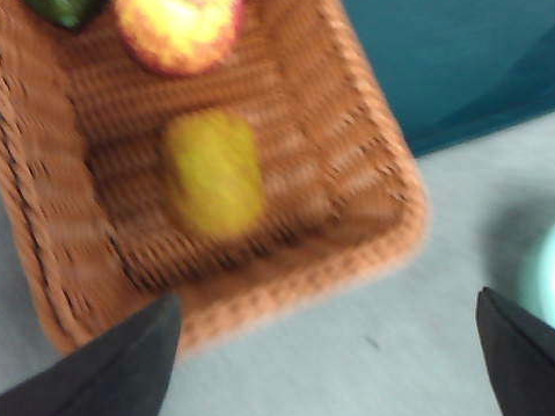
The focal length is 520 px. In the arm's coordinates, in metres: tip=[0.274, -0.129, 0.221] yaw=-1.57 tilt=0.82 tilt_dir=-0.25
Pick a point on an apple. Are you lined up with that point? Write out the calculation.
Apple: at (179, 1)
Where the gripper would land if lowered vertically: (243, 372)
Error right in the image ≈ -0.054 m
Error up in the image ≈ 0.174 m
Image right, in the arm's axes = (cos(yaw), sin(yaw)) = (cos(-1.57), sin(-1.57)) = (0.001, -1.000)
Image up, in the arm's axes = (-sin(yaw), cos(yaw)) = (1.000, 0.001)
Move = error right × image right + error up × image up = -0.054 × (0.001, -1.000) + 0.174 × (1.000, 0.001) = (0.174, 0.054) m
Target = tip + move = (0.274, -0.129) + (0.174, 0.054) = (0.448, -0.075) m
Distance to move = √(0.174² + 0.054²) = 0.182 m
Lined up (within 0.02 m)? 0.182 ≥ 0.02, so no
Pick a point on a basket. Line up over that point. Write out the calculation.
Basket: at (73, 115)
Where the gripper would land if lowered vertically: (243, 372)
Error right in the image ≈ -0.109 m
Error up in the image ≈ 0.137 m
Image right, in the arm's axes = (cos(yaw), sin(yaw)) = (cos(-1.57), sin(-1.57)) = (0.001, -1.000)
Image up, in the arm's axes = (-sin(yaw), cos(yaw)) = (1.000, 0.001)
Move = error right × image right + error up × image up = -0.109 × (0.001, -1.000) + 0.137 × (1.000, 0.001) = (0.137, 0.109) m
Target = tip + move = (0.274, -0.129) + (0.137, 0.109) = (0.411, -0.020) m
Distance to move = √(0.137² + 0.109²) = 0.175 m
Lined up before moving (within 0.02 m)? 0.175 ≥ 0.02, so no
